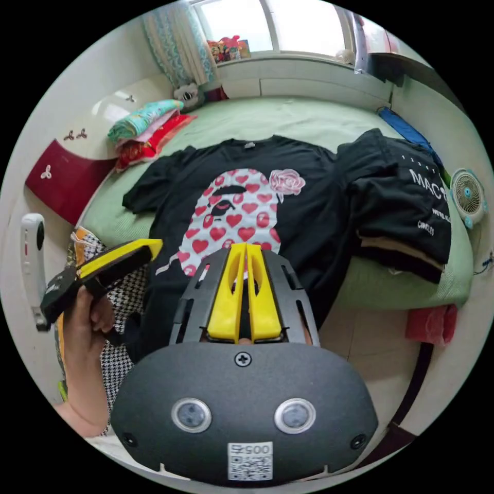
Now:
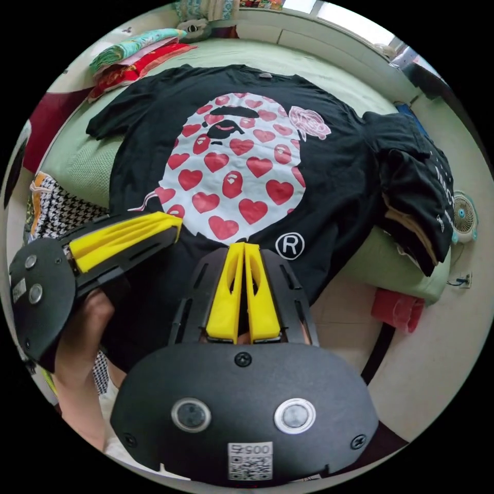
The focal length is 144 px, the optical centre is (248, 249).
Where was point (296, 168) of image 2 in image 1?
[273, 228]
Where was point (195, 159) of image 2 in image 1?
[203, 232]
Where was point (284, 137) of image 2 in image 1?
[265, 204]
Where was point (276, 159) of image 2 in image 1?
[258, 225]
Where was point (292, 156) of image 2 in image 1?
[270, 220]
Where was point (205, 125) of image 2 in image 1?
[209, 205]
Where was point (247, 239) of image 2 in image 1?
hidden
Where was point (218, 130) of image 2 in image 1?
[218, 210]
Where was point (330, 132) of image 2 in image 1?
[304, 184]
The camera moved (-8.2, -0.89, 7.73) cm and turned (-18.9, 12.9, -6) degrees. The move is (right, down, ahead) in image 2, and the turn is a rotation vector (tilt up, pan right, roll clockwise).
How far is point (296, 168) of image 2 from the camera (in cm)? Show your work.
Match in image 1: (273, 228)
Lens distortion: too large to triangulate
Depth by eye: about 20.8 cm
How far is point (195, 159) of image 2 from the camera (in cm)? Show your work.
Match in image 1: (203, 232)
Lens distortion: too large to triangulate
Depth by eye: about 20.5 cm
